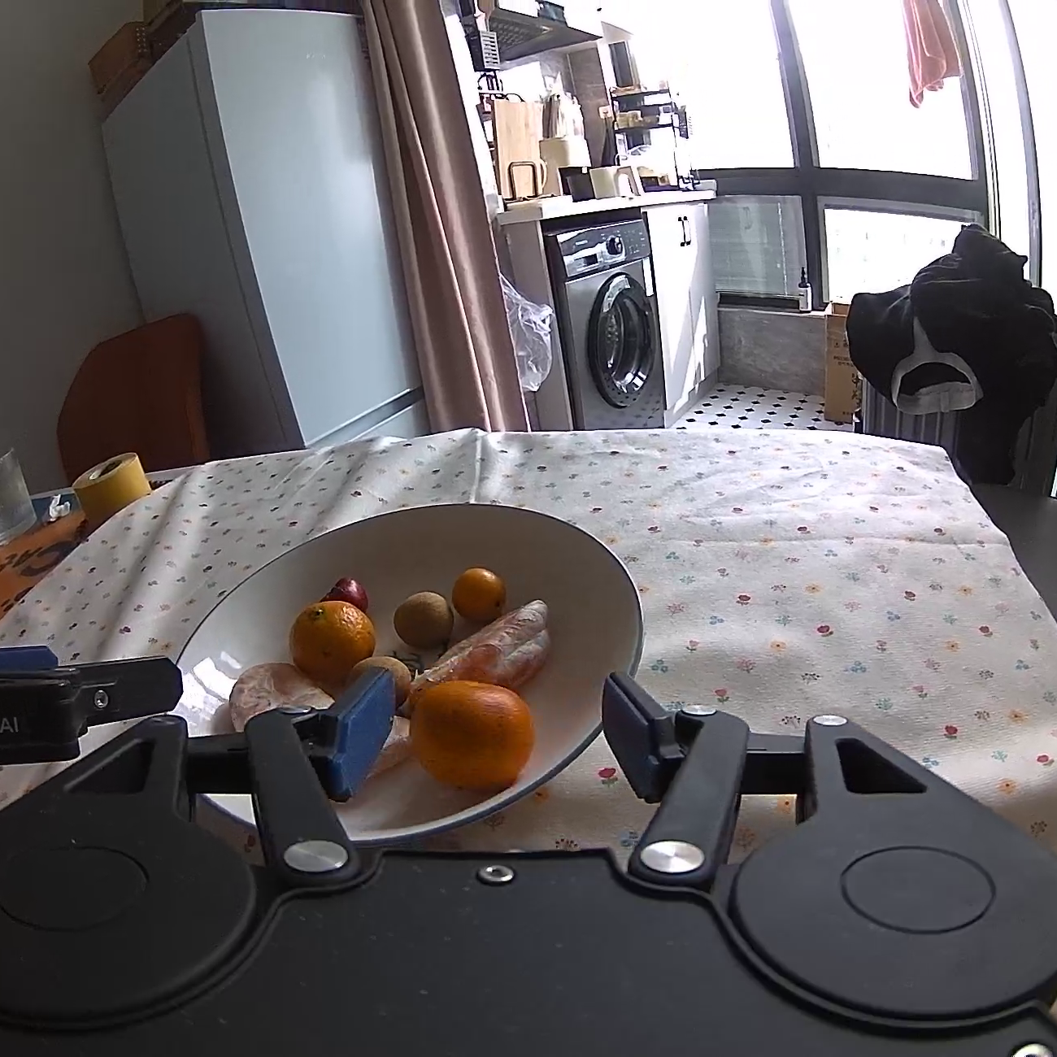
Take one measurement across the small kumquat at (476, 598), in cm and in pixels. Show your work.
Physical size ≈ 2.5 cm
Edge pixels: (463, 618), (495, 573)
Size in the image = √((495 - 463)² + (618 - 573)²) = 55 px
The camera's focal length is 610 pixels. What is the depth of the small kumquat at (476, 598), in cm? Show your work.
Depth = focal length × physical size / size in the image = 610 × 2.5 / 55 = 27.7 cm
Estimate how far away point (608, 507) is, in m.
0.38
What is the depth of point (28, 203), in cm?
87.4
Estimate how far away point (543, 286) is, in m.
1.50
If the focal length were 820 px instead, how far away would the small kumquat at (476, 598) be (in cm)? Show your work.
Depth = focal length × physical size / size in the image = 820 × 2.5 / 55 = 37.3 cm
